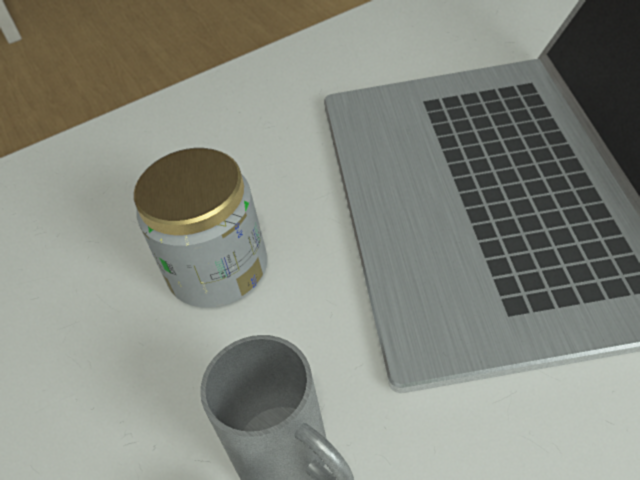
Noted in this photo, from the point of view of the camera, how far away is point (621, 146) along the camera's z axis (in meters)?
0.56

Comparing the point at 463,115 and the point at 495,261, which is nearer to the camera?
the point at 495,261

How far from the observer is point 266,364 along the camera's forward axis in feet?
1.38

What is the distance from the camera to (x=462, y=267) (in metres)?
0.52

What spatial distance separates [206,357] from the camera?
50.5 centimetres

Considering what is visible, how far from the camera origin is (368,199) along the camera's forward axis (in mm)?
580

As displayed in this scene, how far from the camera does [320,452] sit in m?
0.36

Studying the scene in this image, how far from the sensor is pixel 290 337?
50.9 centimetres

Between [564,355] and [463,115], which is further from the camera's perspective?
[463,115]

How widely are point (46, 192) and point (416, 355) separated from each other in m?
0.40

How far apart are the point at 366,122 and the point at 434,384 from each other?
0.943 feet

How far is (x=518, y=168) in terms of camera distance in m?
0.58

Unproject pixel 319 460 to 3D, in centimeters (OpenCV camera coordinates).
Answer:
(0.0, 14.2, 42.6)

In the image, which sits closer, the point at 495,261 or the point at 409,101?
the point at 495,261

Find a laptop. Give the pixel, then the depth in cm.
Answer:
(501,206), 55.6 cm

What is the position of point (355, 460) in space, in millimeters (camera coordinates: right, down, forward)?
(24, 147, 440)

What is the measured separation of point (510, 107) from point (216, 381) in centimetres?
40.5

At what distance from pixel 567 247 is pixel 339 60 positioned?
1.147 feet
